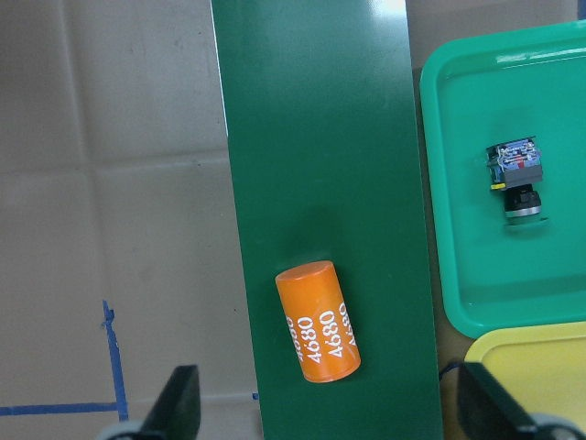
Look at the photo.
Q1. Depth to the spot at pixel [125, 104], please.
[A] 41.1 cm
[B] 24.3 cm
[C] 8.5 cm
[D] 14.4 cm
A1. A

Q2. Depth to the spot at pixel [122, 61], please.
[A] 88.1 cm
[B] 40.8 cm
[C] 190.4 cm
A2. B

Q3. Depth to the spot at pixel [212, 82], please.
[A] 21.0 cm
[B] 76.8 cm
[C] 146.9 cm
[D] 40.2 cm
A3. D

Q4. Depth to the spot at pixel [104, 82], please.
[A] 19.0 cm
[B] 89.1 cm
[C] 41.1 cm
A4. C

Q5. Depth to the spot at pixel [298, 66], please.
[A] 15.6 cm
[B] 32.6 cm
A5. B

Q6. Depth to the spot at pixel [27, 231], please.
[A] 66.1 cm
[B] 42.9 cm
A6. B

